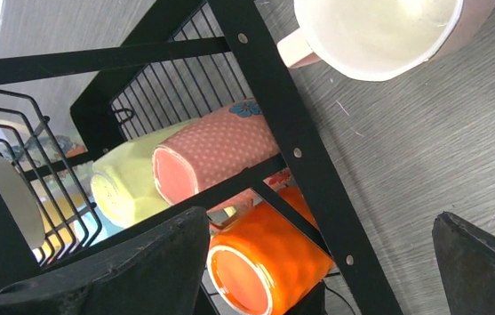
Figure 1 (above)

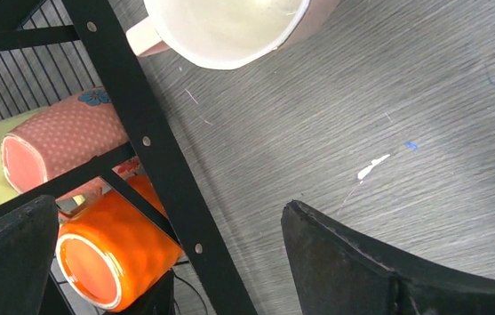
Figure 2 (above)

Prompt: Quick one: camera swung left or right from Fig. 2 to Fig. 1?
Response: left

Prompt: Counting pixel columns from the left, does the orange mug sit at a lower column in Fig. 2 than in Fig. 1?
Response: yes

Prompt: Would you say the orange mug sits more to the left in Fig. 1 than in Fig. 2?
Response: no

